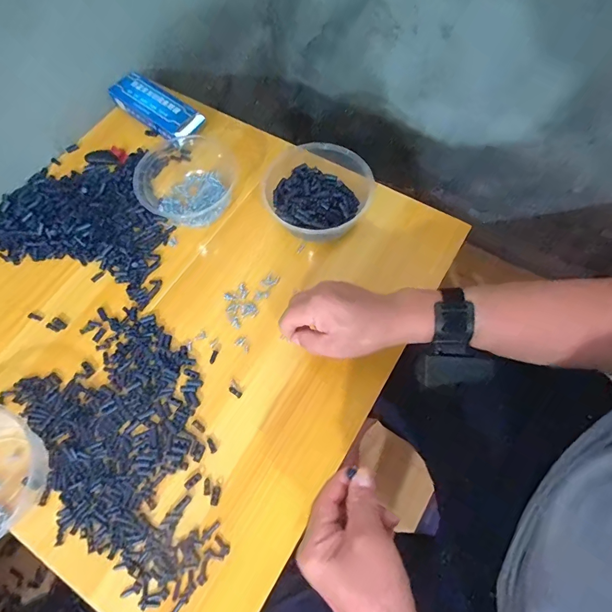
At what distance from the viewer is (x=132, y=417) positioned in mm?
449

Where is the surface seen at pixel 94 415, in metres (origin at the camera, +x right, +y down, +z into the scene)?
(-0.241, 0.124, 0.450)

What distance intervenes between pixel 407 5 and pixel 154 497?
760 mm

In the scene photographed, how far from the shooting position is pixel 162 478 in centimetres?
42.6

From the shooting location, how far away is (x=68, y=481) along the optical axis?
42.4cm

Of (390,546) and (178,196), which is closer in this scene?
(390,546)

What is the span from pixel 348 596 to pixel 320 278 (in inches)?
15.39

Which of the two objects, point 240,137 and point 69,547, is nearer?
point 69,547

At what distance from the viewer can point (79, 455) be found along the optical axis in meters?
0.434

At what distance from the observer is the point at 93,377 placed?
46.8 cm

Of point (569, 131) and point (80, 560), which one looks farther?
point (569, 131)

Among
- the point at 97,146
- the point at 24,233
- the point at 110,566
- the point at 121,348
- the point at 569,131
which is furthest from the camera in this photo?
the point at 569,131

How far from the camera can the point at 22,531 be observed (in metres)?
0.404

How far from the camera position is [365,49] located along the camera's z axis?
0.738 m

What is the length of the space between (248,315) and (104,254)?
0.704 feet

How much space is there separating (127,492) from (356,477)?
25.3cm

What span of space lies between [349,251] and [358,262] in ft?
0.070

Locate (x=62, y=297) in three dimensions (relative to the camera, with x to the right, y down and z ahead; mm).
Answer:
(-314, -11, 510)

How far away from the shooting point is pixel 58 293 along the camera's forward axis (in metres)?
0.513

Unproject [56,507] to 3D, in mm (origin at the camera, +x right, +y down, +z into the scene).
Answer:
(-261, 211, 415)

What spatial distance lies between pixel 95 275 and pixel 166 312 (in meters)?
0.113

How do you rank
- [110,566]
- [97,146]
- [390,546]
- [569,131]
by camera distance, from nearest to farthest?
[390,546] < [110,566] < [97,146] < [569,131]

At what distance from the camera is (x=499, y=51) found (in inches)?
23.15
